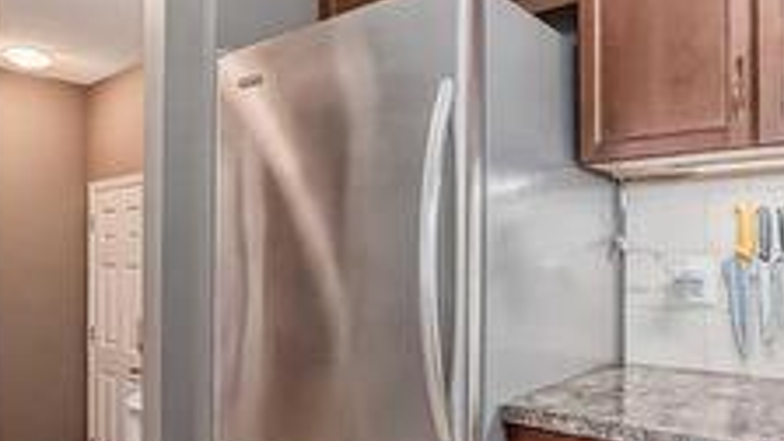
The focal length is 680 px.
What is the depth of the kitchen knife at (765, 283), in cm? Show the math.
Edges: (767, 204), (767, 345)
Actual size parallel to the image plane ~ 34.0 cm
Size in the image = 345 - 204 = 141 px
Distance from the camera = focal length * actual size / size in the image = 680 * 34.0 / 141 = 164.0 cm
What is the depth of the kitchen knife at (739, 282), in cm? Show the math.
Edges: (746, 203), (738, 357)
Actual size parallel to the image plane ~ 37.6 cm
Size in the image = sqrt((746 - 738)**2 + (357 - 203)**2) = 154 px
Distance from the camera = focal length * actual size / size in the image = 680 * 37.6 / 154 = 166.0 cm
